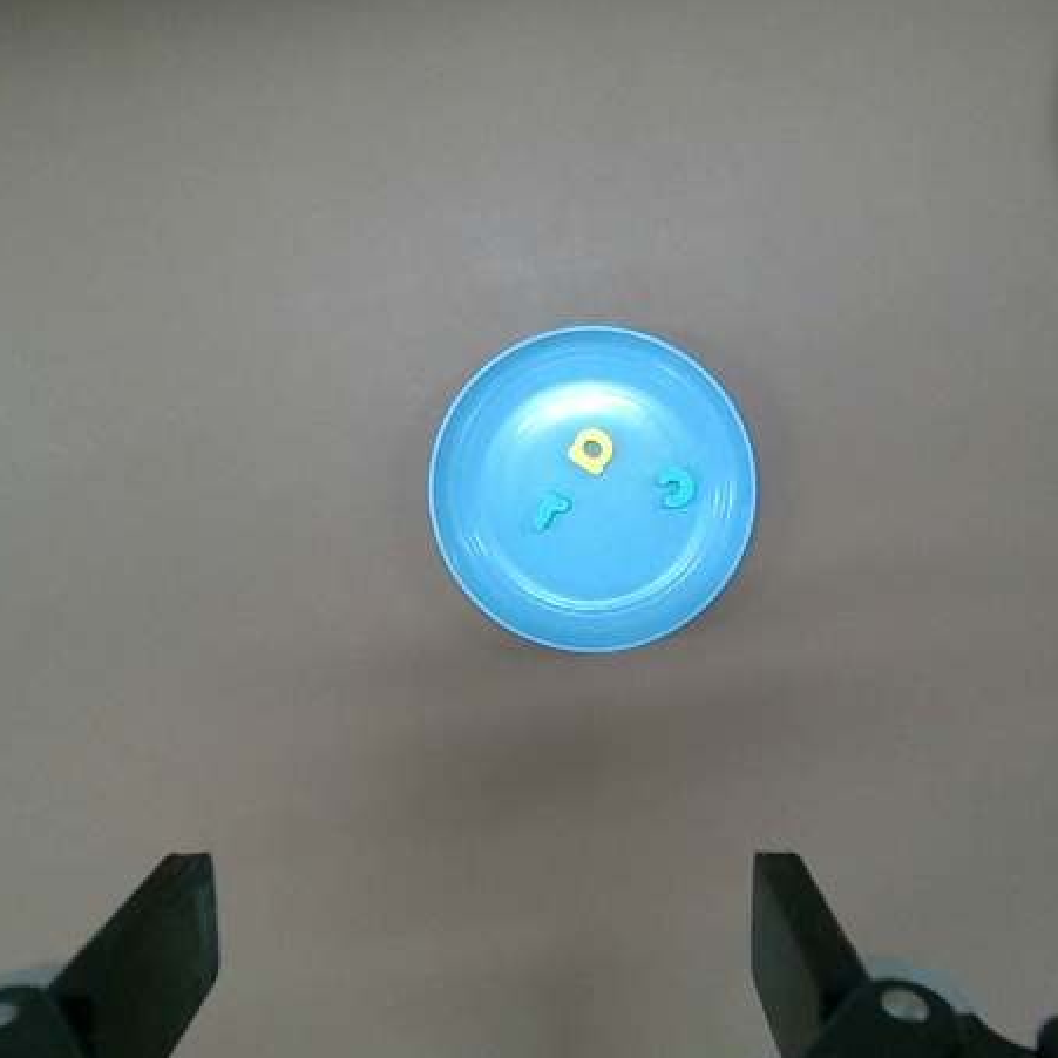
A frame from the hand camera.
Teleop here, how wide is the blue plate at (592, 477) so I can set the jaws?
196 mm
